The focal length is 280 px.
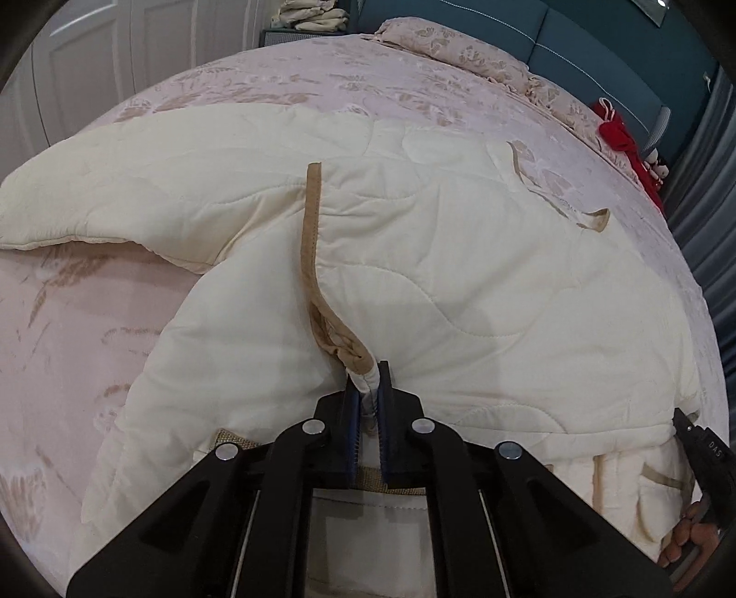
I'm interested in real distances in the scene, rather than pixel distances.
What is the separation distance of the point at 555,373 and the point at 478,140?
0.24 m

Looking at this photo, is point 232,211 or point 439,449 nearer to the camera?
point 439,449

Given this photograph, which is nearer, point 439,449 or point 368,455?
point 439,449

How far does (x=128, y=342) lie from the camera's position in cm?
10.7

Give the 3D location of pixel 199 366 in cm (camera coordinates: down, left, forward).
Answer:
(2.6, 6.3, 9.0)

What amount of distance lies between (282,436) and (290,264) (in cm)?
7.4

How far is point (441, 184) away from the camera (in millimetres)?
178

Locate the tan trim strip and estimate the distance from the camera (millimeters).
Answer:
(312, 239), 124 millimeters

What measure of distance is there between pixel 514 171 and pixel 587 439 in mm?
257

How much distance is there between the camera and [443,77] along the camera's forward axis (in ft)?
1.88

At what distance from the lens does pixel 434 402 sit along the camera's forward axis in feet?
0.37

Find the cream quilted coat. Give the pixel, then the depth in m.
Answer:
[460,285], 0.142 m

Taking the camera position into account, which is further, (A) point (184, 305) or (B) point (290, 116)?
(B) point (290, 116)

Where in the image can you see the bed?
(69,322)

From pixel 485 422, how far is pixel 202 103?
422 mm

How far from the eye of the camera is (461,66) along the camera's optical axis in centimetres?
78.9

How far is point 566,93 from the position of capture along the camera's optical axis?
75.5 cm

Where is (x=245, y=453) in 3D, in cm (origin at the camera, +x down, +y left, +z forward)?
(4.3, 3.4, 6.4)

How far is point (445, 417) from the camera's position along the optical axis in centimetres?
10.9

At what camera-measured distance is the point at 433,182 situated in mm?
175
